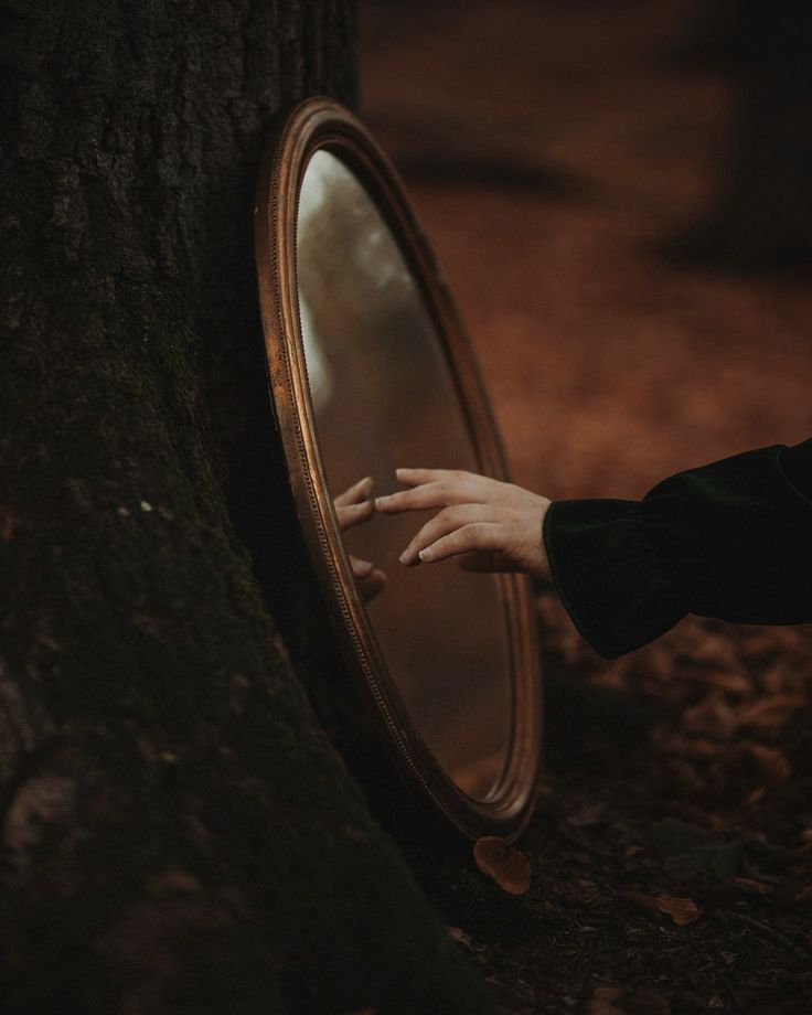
[request] What's the end-to-end length of the oval mirror seen at column 372, row 425? Answer in a sentence.
[reply] The longest side of the oval mirror seen at column 372, row 425 is approximately 0.73 m.
[request] Depth of the fallen leaf seen at column 502, row 864 from the viewer? Answer in a sentence.
[reply] The camera is separated from the fallen leaf seen at column 502, row 864 by 1.29 m.
[request] Estimate how far from the lens the oval mirror seen at column 372, row 425 is. Answer in a sentence.
[reply] The estimated depth of the oval mirror seen at column 372, row 425 from the camera is 1.44 m.
